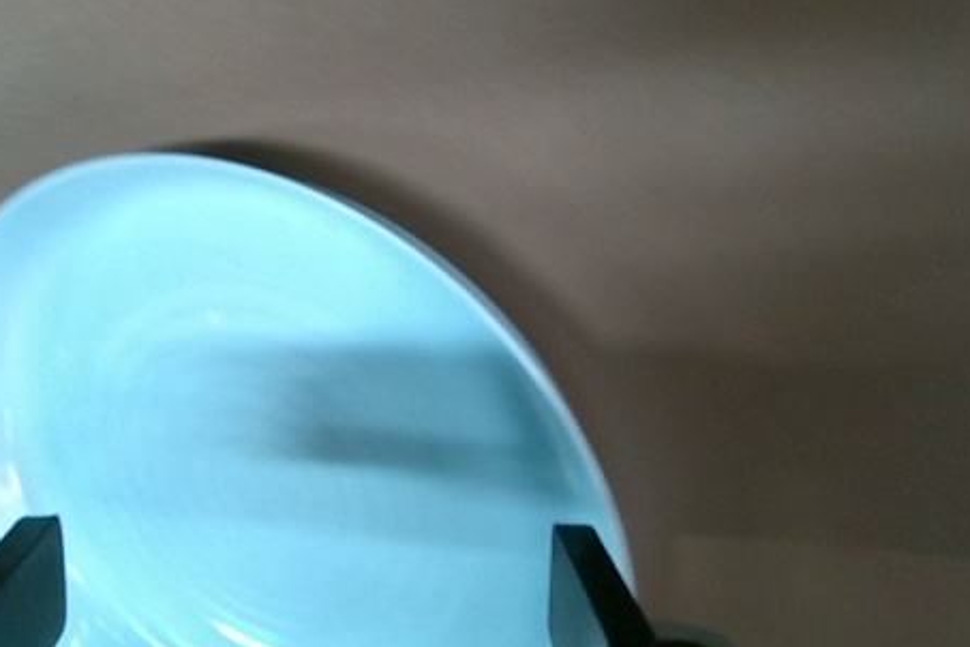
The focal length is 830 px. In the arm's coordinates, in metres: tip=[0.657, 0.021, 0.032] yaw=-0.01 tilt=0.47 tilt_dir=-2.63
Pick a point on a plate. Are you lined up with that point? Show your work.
Plate: pixel (305, 457)
Going straight down, the gripper lands at: (373, 461)
Offset right in the picture ≈ -0.017 m
Offset up in the picture ≈ -0.003 m
Picture right, in the arm's axes = (cos(yaw), sin(yaw)) = (cos(-0.01), sin(-0.01)) = (1.000, -0.010)
Picture up, in the arm's axes = (-sin(yaw), cos(yaw)) = (0.010, 1.000)
Move = offset right × picture right + offset up × picture up = -0.017 × (1.000, -0.010) + (-0.003) × (0.010, 1.000) = (-0.017, -0.003) m
Goal = tip + move = (0.657, 0.021) + (-0.017, -0.003) = (0.640, 0.018) m
Distance to move = √((-0.017)² + (-0.003)²) = 0.017 m
Lined up (within 0.02 m)? 0.017 < 0.02, so yes
